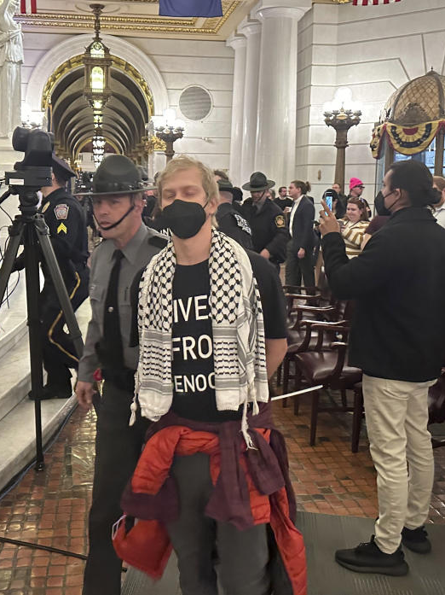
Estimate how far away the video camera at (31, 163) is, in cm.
313.8
